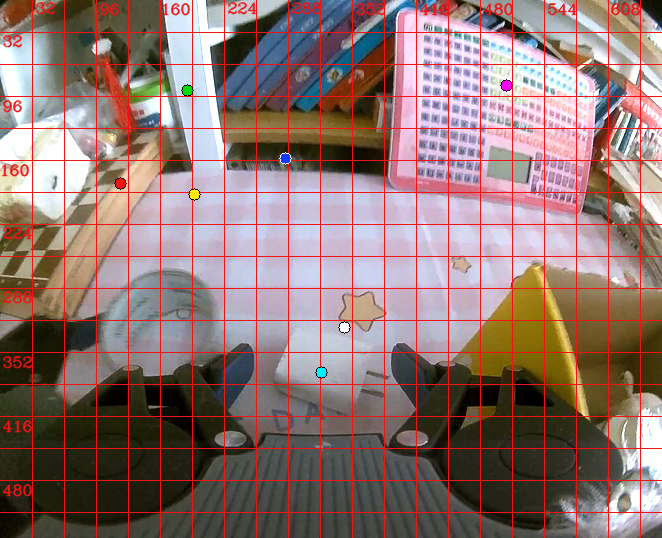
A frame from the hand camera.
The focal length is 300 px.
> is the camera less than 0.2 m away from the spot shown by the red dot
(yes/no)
No.
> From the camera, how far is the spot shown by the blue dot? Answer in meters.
0.389 m.
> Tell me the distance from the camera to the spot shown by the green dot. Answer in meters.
0.269 m.
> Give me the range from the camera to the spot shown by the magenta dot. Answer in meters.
0.266 m.
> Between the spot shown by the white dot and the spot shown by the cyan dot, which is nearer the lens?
The spot shown by the cyan dot.
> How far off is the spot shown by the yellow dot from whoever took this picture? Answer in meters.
0.318 m.
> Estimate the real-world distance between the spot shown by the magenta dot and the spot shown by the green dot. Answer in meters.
0.367 m.
